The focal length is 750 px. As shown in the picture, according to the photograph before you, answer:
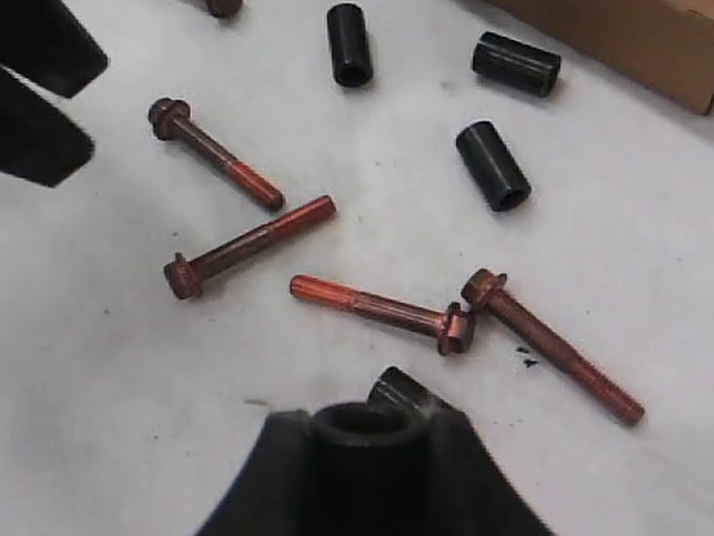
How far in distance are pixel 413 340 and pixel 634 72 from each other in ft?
0.474

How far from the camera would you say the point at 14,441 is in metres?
0.302

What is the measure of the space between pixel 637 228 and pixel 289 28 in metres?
0.183

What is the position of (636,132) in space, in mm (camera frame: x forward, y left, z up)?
(308, -114, 55)

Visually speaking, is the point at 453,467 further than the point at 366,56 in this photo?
No

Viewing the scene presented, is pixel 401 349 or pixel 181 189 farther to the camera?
pixel 181 189

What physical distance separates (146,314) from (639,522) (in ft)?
0.660

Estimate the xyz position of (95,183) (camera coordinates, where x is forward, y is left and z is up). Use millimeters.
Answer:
(340, 118, 38)

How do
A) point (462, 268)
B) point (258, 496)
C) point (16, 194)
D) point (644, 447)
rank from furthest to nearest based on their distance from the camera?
point (16, 194), point (462, 268), point (644, 447), point (258, 496)

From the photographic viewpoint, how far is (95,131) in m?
0.351

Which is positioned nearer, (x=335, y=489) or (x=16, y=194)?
(x=335, y=489)

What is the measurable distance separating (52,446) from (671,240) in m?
0.252

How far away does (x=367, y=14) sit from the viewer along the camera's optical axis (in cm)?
35.1

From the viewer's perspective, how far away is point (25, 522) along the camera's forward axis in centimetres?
28.9

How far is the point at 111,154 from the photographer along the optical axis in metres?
0.345

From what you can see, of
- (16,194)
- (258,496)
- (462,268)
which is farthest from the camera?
(16,194)

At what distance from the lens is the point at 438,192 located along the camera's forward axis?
0.312 meters

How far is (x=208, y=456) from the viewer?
28.7cm

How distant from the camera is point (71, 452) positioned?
11.67 inches

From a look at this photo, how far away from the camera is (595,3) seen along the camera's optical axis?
29.6 cm

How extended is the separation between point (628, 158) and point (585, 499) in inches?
5.28

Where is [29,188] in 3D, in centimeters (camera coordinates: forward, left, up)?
(34.5, 14.9, 3.7)

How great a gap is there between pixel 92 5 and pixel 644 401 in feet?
1.040
